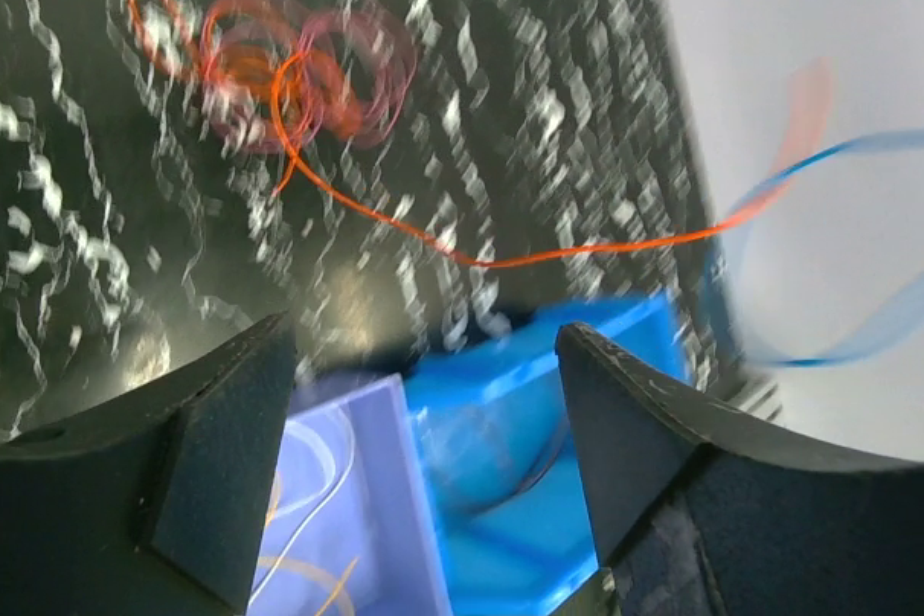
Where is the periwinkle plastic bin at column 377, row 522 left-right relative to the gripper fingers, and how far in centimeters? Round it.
I'd say 4 cm to the left.
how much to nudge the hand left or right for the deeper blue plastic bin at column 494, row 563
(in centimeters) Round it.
Best guess: 4 cm to the right.
